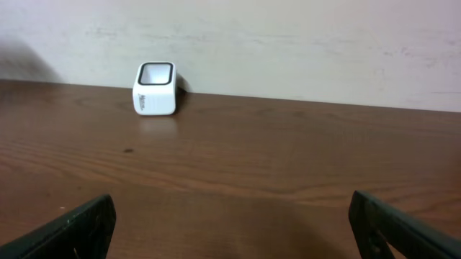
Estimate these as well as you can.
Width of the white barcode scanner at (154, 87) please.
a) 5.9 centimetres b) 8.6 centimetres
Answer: b
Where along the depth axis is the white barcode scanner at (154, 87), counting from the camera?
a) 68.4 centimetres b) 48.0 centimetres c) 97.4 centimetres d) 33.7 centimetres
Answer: b
